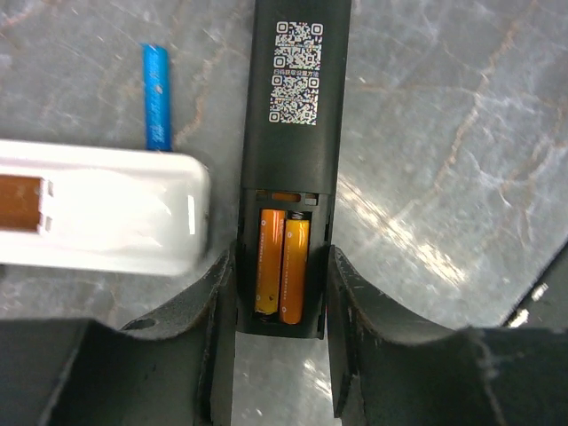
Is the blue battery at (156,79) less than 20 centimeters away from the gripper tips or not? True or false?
true

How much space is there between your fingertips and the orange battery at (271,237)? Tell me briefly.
Distance from the claw tips to the orange battery at (271,237) is estimated at 0.7 inches.

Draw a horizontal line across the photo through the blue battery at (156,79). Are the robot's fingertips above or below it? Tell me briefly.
In the photo, the robot's fingertips are below the blue battery at (156,79).

